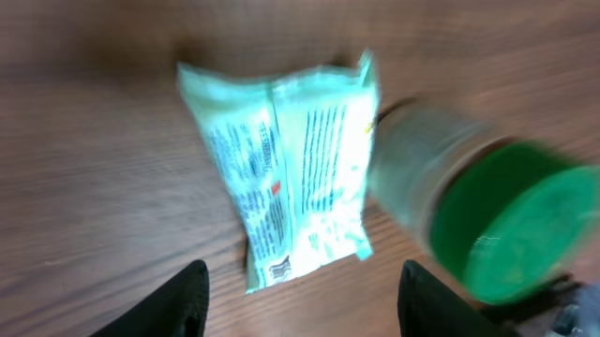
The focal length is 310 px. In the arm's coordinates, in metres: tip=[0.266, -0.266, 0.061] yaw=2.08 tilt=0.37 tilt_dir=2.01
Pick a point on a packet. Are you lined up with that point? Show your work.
Packet: at (286, 125)
Spot straight below the gripper: (262, 203)
Error right in the picture ≈ 0.011 m
Error up in the picture ≈ 0.034 m
Picture right, in the arm's axes = (cos(yaw), sin(yaw)) = (cos(2.08), sin(2.08)) = (-0.487, 0.873)
Picture up, in the arm's axes = (-sin(yaw), cos(yaw)) = (-0.873, -0.487)
Move = error right * picture right + error up * picture up = 0.011 * (-0.487, 0.873) + 0.034 * (-0.873, -0.487) = (-0.035, -0.007) m
New position = tip + move = (0.266, -0.266) + (-0.035, -0.007) = (0.231, -0.273) m
Length of the move = sqrt((-0.035)^2 + (-0.007)^2) = 0.036 m
Lined up (within 0.02 m)? 0.036 >= 0.02, so no
